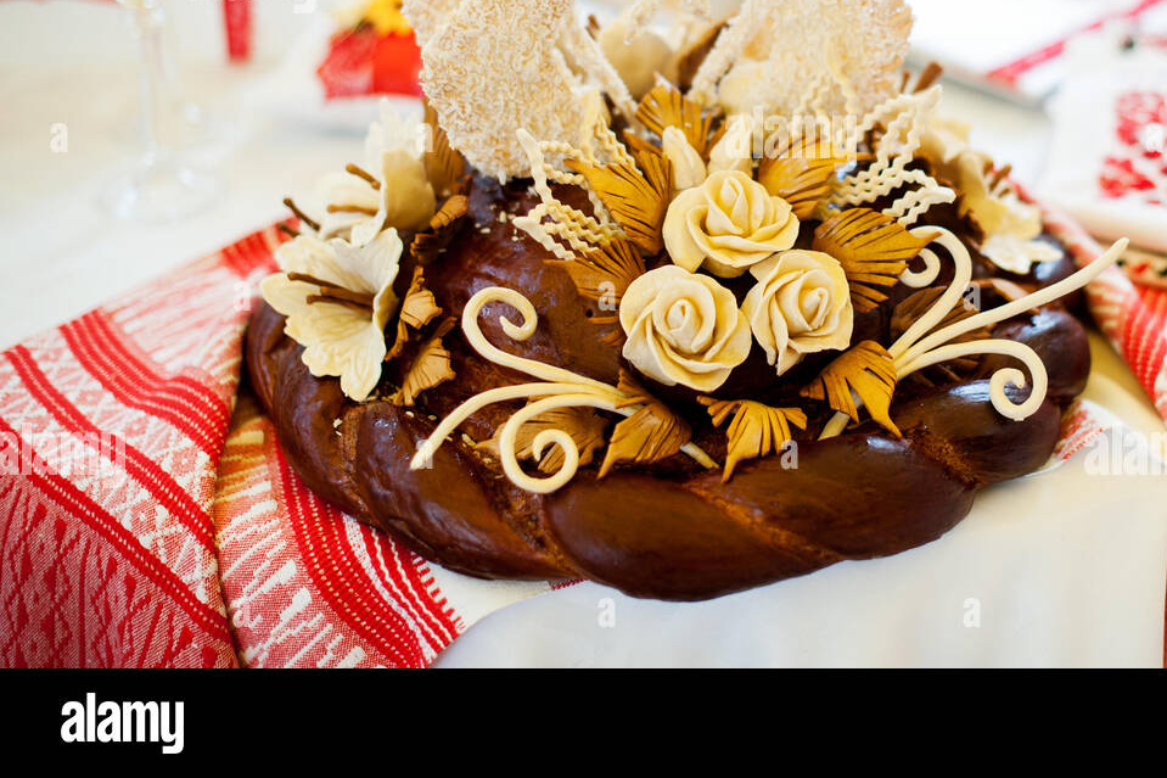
From where the picture was taken, the decorated wedding bread located at (669, 275) is about 34.4 inches away.
